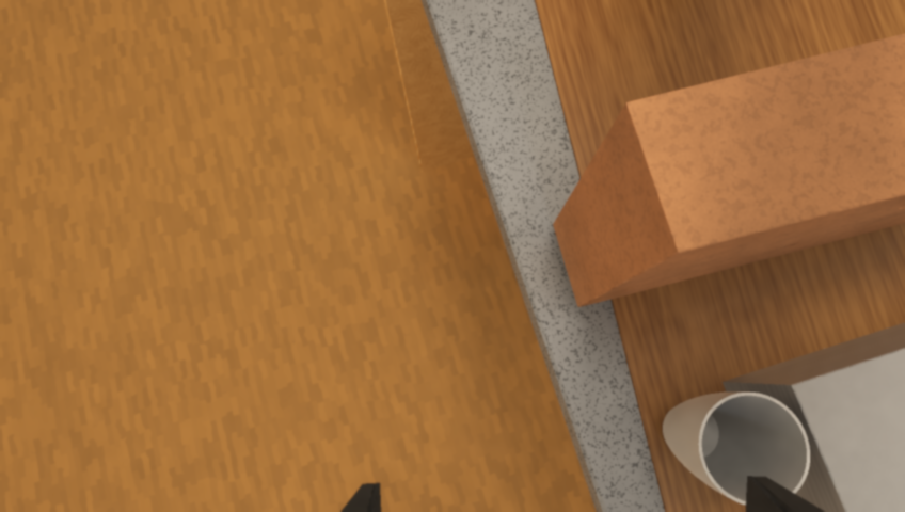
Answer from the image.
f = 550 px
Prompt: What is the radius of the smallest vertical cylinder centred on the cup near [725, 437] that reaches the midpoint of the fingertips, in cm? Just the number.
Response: 9.2

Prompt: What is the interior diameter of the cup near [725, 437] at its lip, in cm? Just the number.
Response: 4.3

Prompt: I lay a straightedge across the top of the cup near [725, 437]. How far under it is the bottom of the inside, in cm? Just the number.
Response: 6.4

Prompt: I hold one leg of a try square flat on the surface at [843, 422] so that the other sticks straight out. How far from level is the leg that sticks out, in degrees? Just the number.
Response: 90

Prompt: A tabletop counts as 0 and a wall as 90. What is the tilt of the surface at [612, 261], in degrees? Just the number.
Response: 90

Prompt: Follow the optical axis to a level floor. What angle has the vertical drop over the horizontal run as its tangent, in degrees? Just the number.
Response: 78

